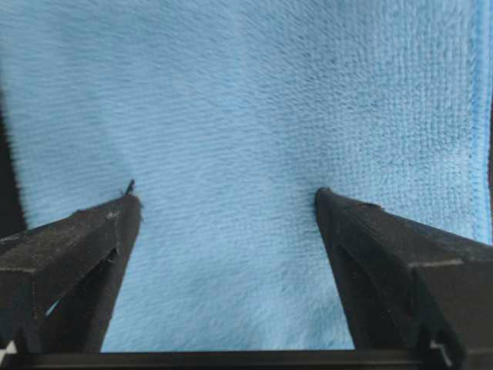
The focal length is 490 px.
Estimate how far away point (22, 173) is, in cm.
14.8
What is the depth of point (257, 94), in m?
0.138
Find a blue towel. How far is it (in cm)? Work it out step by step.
Location: (246, 116)
Endpoints: (18, 175), (477, 175)
Size in the image = 477 - 18 = 459 px
Physical size ≈ 13.5 cm
Depth = focal length × physical size / size in the image = 490 × 13.5 / 459 = 14.4 cm
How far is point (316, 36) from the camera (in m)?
0.132
